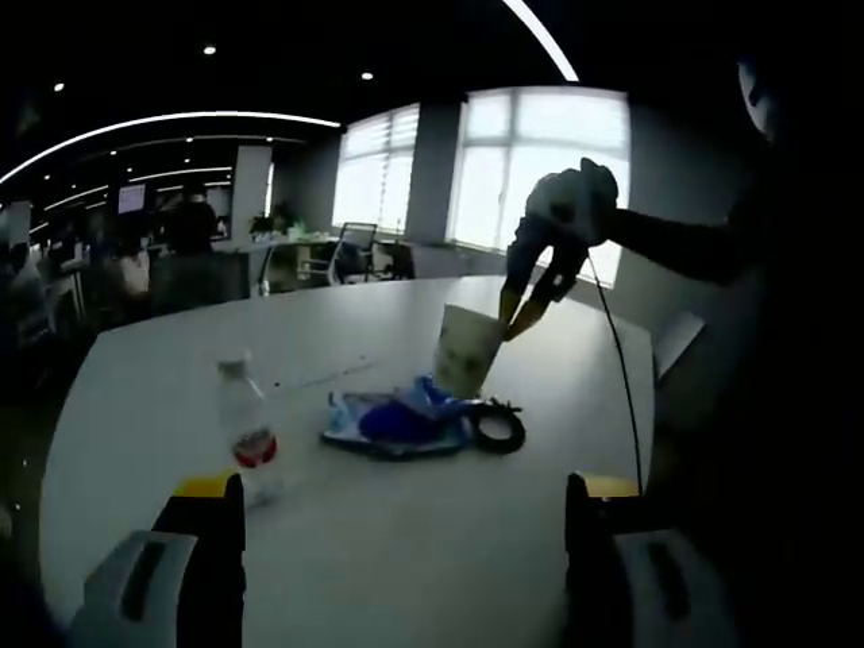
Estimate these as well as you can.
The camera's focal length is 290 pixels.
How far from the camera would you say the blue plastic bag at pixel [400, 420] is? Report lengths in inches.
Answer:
Around 16 inches.
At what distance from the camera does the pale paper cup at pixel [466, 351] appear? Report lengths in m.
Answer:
Around 0.26 metres.
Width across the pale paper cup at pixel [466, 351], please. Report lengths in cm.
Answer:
Around 6 centimetres.
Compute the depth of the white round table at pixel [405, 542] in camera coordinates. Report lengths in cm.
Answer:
Around 25 centimetres.
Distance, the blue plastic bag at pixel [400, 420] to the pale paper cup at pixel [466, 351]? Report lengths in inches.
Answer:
Around 8 inches.
